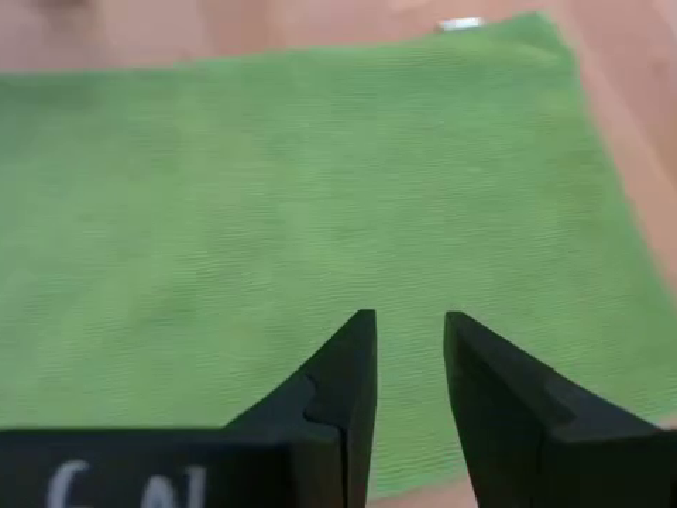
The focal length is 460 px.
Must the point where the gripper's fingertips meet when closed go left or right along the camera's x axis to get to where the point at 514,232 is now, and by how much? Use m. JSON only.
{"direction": "right", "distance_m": 0.057}

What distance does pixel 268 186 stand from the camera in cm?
20.0

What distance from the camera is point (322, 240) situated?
0.628ft

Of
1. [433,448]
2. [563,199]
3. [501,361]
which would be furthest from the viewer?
[563,199]

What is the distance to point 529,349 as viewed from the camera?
0.579 feet

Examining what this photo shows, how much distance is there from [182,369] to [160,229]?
0.191 ft

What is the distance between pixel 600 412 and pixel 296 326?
13.2 centimetres

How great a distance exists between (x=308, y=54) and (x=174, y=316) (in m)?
0.138

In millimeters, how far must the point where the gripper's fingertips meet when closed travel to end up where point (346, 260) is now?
83

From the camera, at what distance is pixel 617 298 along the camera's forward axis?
0.602 ft

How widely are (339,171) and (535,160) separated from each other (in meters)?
0.091

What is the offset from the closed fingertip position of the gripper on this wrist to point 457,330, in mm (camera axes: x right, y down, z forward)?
(5, -3, -17)

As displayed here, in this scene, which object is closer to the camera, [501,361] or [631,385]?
[501,361]

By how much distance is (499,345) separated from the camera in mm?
81

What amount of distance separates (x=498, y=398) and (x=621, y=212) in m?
0.166

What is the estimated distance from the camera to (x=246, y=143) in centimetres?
20.7

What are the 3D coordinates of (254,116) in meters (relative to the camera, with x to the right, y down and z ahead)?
(-0.038, -0.063, 0.212)

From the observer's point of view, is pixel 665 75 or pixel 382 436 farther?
pixel 665 75

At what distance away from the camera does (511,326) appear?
180 mm

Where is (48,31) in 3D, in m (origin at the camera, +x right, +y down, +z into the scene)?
(-0.138, -0.106, 0.229)

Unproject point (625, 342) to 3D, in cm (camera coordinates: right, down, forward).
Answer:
(11.7, 3.6, 17.7)

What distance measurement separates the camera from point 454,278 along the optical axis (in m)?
0.186

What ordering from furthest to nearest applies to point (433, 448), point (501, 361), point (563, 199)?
point (563, 199) → point (433, 448) → point (501, 361)

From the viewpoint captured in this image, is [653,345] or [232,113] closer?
[653,345]

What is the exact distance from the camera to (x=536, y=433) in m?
0.061

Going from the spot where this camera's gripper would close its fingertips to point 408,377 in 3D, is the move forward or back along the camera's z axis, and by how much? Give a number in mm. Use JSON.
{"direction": "forward", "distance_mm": 65}

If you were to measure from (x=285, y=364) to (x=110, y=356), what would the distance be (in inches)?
2.54
